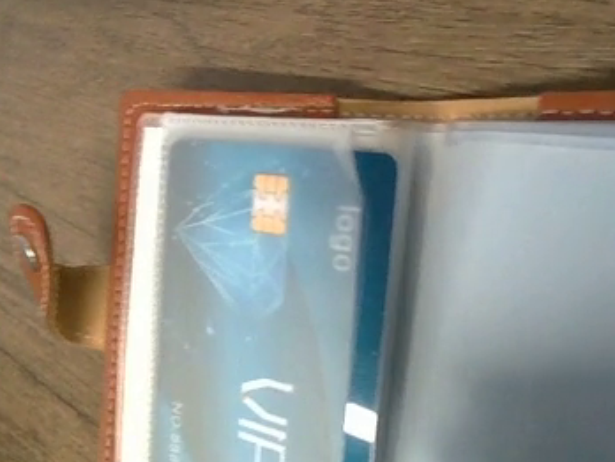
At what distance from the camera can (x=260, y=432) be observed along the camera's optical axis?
5.30 inches

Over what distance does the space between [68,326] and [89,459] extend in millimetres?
40

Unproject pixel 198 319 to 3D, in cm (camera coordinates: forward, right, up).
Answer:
(14.7, -2.3, -1.9)

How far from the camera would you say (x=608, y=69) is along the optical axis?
4.13 inches

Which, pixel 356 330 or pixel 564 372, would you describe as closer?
pixel 564 372

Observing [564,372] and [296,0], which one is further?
[296,0]

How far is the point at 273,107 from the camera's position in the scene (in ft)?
0.453

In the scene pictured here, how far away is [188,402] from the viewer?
5.85 inches

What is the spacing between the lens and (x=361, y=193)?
121 millimetres

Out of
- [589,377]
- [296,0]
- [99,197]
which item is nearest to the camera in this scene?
[589,377]

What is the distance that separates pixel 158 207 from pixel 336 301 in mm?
52

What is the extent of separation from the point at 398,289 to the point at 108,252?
0.100 meters

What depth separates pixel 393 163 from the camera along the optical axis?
11.7 centimetres

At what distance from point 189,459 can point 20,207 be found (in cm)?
10.5

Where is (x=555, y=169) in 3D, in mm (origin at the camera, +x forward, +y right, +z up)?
(99, 36, 9)

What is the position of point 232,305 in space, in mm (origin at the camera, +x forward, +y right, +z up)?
(141, -15, -15)

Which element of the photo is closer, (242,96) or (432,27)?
(432,27)

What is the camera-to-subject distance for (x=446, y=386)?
0.111m

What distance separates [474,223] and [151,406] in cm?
8.9

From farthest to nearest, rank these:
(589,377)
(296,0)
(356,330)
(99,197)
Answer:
(99,197)
(296,0)
(356,330)
(589,377)

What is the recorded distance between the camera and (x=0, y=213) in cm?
22.8

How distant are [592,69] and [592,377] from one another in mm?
47

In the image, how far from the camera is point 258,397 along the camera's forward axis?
0.444 ft
